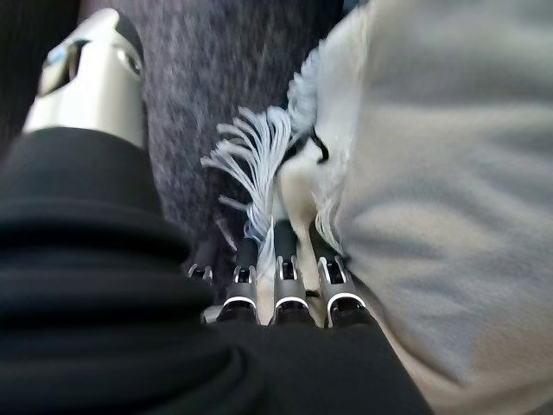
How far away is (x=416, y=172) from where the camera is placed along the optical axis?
0.298 feet

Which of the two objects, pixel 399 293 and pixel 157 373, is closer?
pixel 157 373

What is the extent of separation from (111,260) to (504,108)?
104 millimetres

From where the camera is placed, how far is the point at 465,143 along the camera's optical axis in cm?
8.2

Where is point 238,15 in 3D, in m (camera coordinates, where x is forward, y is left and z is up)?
(0.153, 0.010, 0.098)

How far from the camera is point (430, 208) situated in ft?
0.29

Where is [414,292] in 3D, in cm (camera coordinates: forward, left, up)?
(9.2, -5.3, -3.4)

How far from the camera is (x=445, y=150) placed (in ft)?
0.28

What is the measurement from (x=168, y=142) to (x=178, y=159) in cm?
1.1

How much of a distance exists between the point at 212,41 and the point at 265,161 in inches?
2.84

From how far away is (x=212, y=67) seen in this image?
6.06 inches

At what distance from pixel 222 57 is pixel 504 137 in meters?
0.13

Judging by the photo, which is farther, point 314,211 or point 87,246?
point 314,211

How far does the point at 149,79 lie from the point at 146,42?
0.03 m

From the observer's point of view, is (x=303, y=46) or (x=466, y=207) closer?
(x=466, y=207)

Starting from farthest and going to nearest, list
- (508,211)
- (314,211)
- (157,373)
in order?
(314,211)
(508,211)
(157,373)

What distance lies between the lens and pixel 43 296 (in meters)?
0.04

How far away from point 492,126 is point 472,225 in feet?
0.10

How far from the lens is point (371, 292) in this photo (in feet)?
0.34

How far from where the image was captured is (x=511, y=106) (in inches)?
2.96

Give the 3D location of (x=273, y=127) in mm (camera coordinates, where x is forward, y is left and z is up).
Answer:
(164, -10, 38)

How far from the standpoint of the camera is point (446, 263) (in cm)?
8.8

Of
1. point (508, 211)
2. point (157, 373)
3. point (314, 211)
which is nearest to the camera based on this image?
point (157, 373)
